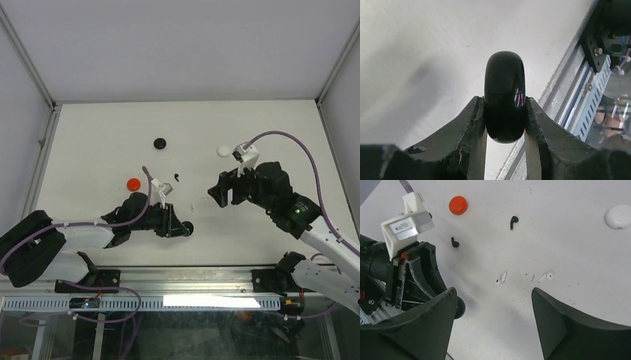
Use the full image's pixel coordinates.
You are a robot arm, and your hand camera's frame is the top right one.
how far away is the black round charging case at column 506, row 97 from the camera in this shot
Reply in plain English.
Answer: Approximately 11.7 cm.
